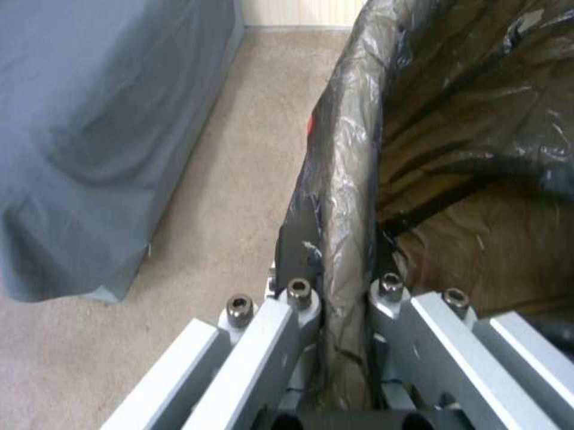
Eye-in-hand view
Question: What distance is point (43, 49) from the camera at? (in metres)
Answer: 0.466 metres.

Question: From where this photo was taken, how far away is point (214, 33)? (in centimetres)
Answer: 70.8 centimetres.

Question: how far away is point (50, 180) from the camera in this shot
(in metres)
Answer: 0.362 metres.

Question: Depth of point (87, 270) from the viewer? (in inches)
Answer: 17.0 inches.

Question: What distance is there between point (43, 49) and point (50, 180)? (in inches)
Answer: 8.7 inches.

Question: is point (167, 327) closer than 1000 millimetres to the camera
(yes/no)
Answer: Yes.

